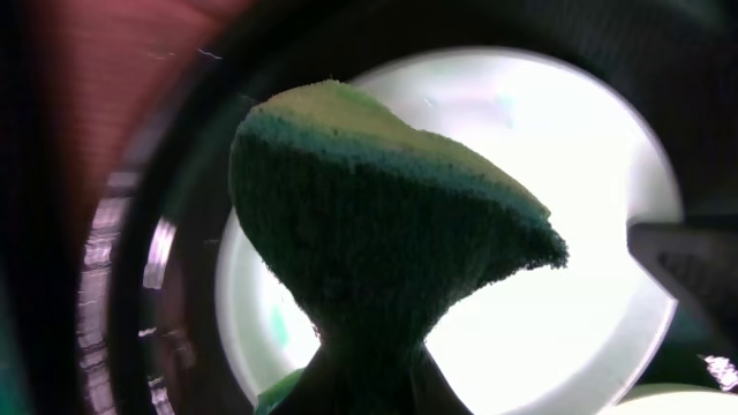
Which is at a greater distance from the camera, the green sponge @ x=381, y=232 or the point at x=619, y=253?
The point at x=619, y=253.
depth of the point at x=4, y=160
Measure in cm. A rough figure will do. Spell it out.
Fourteen centimetres.
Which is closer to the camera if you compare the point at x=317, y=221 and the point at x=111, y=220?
The point at x=317, y=221.
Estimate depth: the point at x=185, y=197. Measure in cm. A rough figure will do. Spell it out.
Fifteen centimetres.
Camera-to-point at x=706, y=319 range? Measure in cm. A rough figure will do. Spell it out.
Thirteen centimetres.
